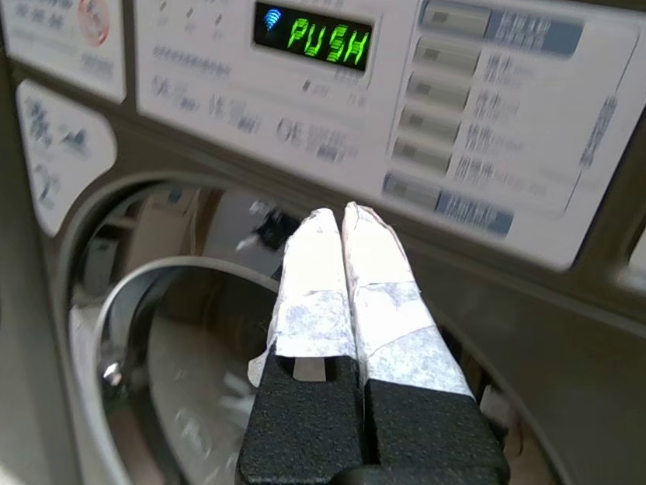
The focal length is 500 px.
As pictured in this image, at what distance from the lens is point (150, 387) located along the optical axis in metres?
0.598

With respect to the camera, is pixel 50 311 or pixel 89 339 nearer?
pixel 89 339

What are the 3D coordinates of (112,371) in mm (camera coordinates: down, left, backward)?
(150, 244, -568)

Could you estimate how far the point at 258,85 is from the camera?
0.941 feet

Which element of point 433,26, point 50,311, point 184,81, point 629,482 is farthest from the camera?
point 50,311

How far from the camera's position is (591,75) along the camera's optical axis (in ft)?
0.669

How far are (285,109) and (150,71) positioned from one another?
11.4 cm

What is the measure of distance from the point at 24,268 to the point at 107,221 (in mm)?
310

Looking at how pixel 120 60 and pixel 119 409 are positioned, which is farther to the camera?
pixel 119 409

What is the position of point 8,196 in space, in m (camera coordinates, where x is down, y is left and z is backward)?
(-0.058, 0.398, -0.612)

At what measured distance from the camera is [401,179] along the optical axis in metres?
0.264

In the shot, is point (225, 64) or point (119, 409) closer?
point (225, 64)

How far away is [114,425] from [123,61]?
0.441 m

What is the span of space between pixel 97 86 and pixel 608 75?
0.336m

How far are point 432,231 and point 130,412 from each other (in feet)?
1.601

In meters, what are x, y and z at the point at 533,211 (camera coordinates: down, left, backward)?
(-0.014, -0.097, -0.236)

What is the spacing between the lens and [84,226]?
47.6 centimetres

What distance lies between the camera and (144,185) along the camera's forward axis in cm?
39.6

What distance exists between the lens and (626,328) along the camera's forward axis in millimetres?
241

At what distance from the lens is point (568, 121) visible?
0.703ft

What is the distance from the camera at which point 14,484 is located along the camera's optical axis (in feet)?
3.391

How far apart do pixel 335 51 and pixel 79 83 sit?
24.0 centimetres

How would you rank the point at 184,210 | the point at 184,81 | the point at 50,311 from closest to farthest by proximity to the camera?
the point at 184,81 → the point at 184,210 → the point at 50,311
